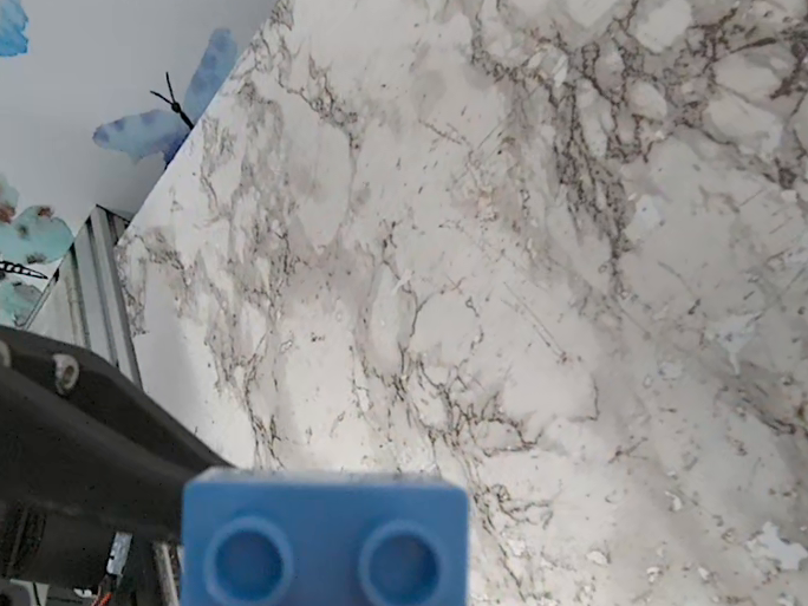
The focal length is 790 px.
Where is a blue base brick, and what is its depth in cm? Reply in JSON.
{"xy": [315, 554], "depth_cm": 8.2}
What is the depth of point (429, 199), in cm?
39.6
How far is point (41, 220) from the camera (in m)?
0.699
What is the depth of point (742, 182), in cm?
28.1
